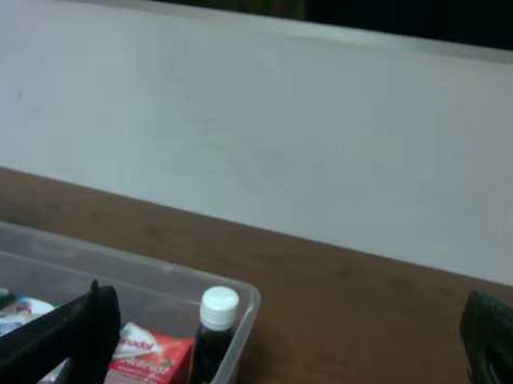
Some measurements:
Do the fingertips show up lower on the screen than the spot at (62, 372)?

No.

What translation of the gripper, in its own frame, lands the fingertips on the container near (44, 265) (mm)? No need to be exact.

The TCP reaches the container near (44, 265) after a tool-frame translation of 260 mm to the left, 150 mm down and 222 mm forward.

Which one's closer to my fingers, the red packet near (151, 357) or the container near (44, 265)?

Of the red packet near (151, 357) and the container near (44, 265), the manipulator's fingertips sit nearer to the red packet.

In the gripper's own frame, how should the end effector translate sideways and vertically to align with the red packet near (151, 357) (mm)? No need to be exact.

To center the red packet near (151, 357) on the tool axis, the gripper moves 124 mm to the left and 191 mm down.

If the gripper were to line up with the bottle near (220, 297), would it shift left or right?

Measured against the claw, the bottle near (220, 297) lies left.

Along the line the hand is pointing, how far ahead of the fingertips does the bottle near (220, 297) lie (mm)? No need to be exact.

The axial distance from the jaws to the bottle near (220, 297) is 146 mm.

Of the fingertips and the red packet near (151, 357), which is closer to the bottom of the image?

The red packet near (151, 357) is nearer the bottom of the image than the fingertips.

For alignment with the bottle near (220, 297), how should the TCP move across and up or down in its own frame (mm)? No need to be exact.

The sideways and vertical offset from the gripper's axis to the bottle near (220, 297) is 57 mm to the left and 123 mm down.

